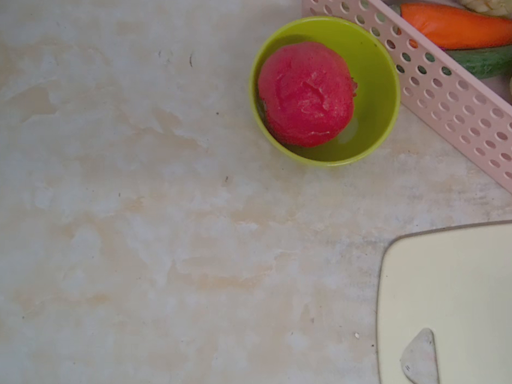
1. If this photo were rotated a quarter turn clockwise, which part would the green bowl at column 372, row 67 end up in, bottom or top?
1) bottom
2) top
1
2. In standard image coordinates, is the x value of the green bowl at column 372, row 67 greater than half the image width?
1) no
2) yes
2
